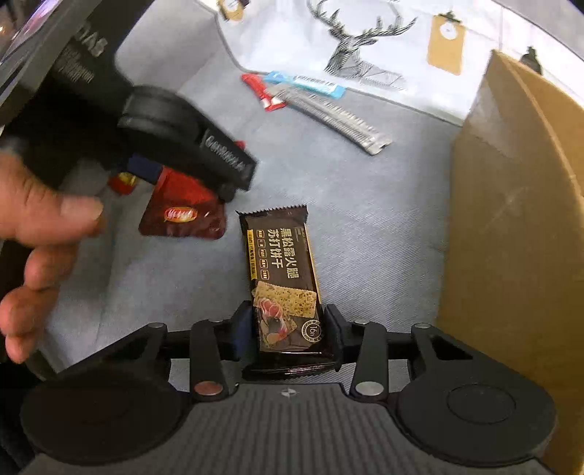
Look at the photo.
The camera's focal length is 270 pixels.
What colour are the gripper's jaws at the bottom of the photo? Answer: Black
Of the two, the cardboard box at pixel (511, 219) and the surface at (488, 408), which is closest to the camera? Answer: the surface at (488, 408)
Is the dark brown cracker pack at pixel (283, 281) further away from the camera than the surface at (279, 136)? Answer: no
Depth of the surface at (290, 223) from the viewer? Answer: 16.5 cm
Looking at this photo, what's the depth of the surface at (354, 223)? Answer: 21.6 cm
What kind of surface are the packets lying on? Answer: A flat, plain grey surface
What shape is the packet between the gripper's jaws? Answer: It is a long, narrow rectangle.
